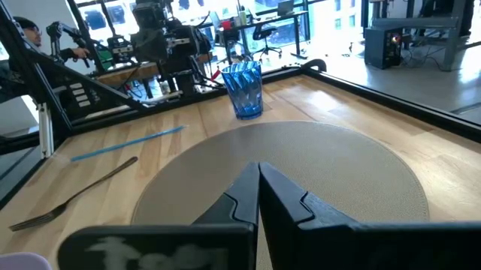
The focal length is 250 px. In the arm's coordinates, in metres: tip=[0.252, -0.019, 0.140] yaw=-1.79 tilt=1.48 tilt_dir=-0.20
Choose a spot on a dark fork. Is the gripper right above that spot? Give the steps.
Dark fork: pixel (43, 218)
Where the gripper would land: below the picture
Gap right in the picture ≈ -0.347 m
Gap up in the picture ≈ 0.182 m
Picture right, in the arm's axes = (cos(yaw), sin(yaw)) = (cos(-1.79), sin(-1.79)) = (-0.217, -0.976)
Picture up, in the arm's axes = (-sin(yaw), cos(yaw)) = (0.976, -0.217)
Move = gap right * picture right + gap up * picture up = -0.347 * (-0.217, -0.976) + 0.182 * (0.976, -0.217) = (0.253, 0.299) m
Goal = tip + move = (0.252, -0.019) + (0.253, 0.299) = (0.505, 0.280) m
Length of the move = sqrt(0.253^2 + 0.299^2) = 0.392 m
Lined up (within 0.02 m)? 0.392 >= 0.02, so no
